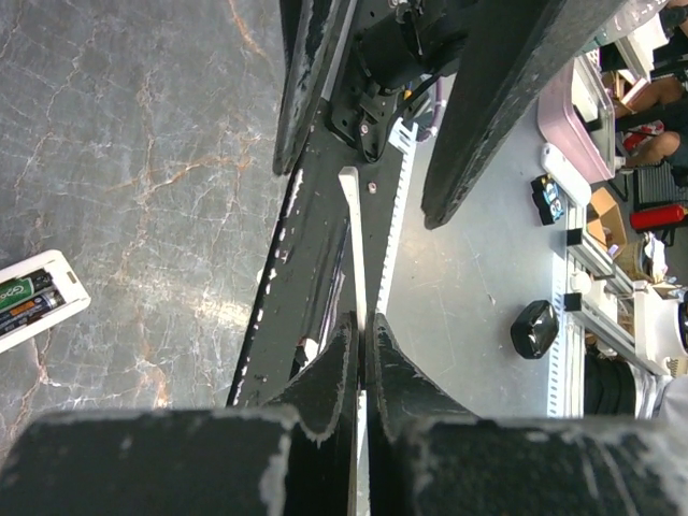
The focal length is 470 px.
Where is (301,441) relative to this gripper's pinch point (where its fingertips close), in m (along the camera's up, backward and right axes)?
(0.004, 0.110, -0.010)

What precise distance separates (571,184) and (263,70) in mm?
562

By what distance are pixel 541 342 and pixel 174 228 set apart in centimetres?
46.2

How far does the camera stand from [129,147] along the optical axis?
302 millimetres

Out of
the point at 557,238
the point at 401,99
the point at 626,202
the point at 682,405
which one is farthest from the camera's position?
the point at 626,202

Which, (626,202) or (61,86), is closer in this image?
(61,86)

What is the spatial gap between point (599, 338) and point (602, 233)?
1.817 metres

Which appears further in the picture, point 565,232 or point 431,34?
point 565,232

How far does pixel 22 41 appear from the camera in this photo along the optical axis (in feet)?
0.888

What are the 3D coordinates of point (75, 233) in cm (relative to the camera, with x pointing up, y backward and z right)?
(1.4, -27.4, -15.4)

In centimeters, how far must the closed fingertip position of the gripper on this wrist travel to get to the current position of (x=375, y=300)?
27.8

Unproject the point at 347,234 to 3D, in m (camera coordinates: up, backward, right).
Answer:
(0.020, -0.413, 0.004)

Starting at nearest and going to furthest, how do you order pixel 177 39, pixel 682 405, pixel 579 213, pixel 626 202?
pixel 177 39, pixel 579 213, pixel 682 405, pixel 626 202

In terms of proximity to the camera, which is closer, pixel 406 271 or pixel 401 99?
pixel 406 271

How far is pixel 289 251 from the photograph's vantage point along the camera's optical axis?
37.2 centimetres

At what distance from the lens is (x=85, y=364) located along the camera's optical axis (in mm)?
268

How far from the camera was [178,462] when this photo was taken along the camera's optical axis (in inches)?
1.32

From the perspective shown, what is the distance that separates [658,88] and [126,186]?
3831 millimetres

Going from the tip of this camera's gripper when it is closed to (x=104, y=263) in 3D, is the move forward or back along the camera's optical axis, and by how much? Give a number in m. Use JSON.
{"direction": "forward", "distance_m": 0.133}

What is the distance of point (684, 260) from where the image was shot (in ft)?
13.047

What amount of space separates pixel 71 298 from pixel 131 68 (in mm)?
157

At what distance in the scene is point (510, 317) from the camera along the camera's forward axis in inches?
22.95

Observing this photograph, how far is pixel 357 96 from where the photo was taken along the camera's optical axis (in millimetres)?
441

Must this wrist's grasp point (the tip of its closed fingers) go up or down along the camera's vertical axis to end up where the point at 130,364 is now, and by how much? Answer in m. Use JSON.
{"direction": "down", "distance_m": 0.045}

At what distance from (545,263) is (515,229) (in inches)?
3.64

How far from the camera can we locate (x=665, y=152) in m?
2.951

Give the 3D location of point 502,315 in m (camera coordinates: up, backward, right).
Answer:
(-0.072, -0.573, 0.199)
